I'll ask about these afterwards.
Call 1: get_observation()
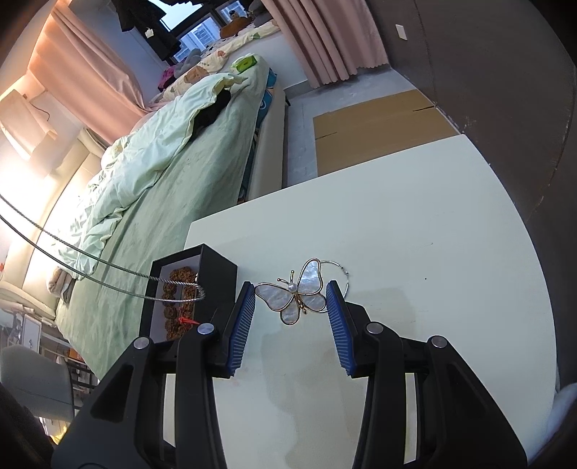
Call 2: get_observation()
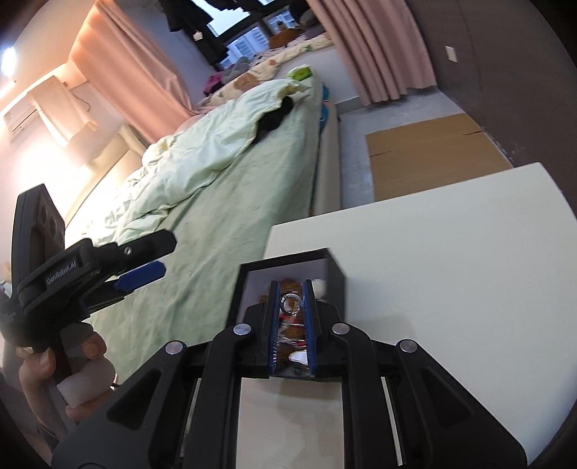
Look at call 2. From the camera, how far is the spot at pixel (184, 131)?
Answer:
124.3 cm.
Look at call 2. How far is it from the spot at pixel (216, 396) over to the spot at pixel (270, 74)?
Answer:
184.1 cm.
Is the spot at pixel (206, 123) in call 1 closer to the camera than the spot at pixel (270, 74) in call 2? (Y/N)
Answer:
Y.
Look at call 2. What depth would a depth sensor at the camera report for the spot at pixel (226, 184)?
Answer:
59.5 cm.
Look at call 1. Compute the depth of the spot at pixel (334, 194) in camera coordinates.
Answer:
25.7 cm.
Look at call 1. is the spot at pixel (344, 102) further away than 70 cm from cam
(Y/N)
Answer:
Y.
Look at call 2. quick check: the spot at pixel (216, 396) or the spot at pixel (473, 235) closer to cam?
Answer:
The spot at pixel (216, 396).
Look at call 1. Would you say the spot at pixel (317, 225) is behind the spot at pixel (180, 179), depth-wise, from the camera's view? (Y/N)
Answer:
N.
